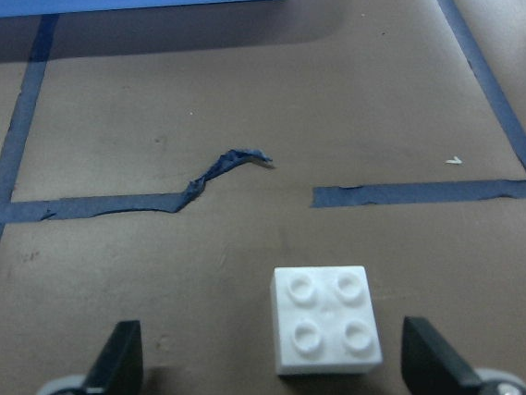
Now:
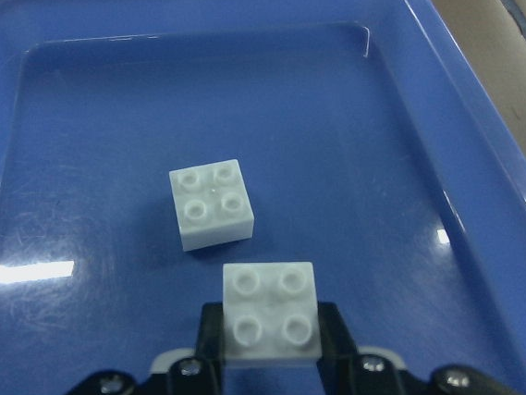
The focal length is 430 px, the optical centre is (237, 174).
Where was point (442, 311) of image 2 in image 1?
out of view
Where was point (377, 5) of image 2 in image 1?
out of view
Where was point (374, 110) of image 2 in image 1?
out of view
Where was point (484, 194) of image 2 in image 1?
out of view
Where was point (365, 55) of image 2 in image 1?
out of view
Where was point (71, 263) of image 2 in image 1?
out of view
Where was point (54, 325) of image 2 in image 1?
out of view
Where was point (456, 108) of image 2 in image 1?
out of view
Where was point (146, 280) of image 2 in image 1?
out of view
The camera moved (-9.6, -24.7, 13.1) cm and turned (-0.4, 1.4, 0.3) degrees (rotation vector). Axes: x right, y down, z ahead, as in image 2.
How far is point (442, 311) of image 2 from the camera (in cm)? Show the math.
Same point in image 1: out of view, so can't triangulate
Estimated depth ≈ 18.4 cm
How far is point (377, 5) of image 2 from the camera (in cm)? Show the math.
Same point in image 1: out of view, so can't triangulate
Estimated depth ≈ 27.1 cm
